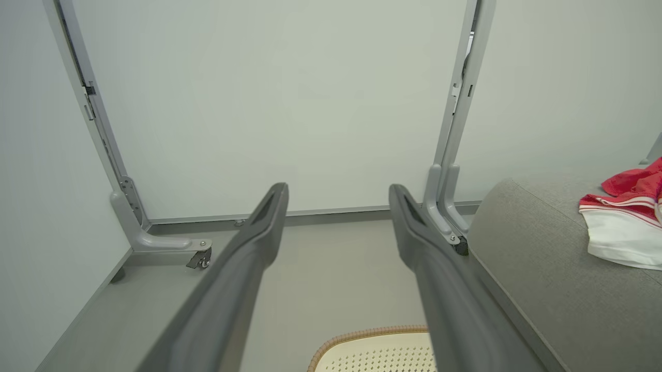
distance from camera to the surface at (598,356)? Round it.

14 inches

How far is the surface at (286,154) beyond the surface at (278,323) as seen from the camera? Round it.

7 inches

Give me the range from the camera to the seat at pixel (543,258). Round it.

18 inches

